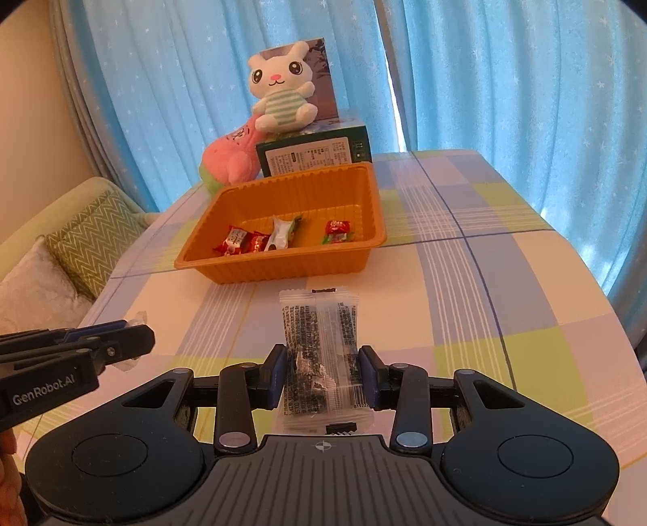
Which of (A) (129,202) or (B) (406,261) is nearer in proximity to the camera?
(B) (406,261)

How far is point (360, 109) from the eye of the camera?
2.207ft

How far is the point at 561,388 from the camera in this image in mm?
198

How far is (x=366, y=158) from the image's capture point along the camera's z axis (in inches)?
19.88

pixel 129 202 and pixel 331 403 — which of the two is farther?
pixel 129 202

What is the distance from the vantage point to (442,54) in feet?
1.87

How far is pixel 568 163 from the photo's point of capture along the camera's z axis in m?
0.59

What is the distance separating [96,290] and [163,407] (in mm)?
1255

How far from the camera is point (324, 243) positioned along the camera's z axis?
415 mm

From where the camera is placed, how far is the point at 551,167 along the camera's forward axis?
61.4cm

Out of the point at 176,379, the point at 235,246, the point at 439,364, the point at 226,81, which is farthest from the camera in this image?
the point at 226,81

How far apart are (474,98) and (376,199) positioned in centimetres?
52.3

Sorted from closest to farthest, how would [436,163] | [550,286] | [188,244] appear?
1. [550,286]
2. [188,244]
3. [436,163]

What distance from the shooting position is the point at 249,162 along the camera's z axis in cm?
58.0

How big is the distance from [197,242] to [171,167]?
0.99 m

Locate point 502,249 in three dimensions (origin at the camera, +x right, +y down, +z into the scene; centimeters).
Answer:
(24.2, -4.0, 35.4)

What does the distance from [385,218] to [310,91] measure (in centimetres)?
27.7

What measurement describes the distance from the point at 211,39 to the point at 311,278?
2.774 ft

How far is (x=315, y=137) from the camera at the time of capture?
48.7 cm

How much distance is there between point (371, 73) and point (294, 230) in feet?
1.56

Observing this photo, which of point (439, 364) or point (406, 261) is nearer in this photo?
point (439, 364)

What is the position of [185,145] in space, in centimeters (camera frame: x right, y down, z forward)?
(-53.7, -52.6, 102.3)

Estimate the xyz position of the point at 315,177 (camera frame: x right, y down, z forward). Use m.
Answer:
(-0.011, -0.165, 0.472)
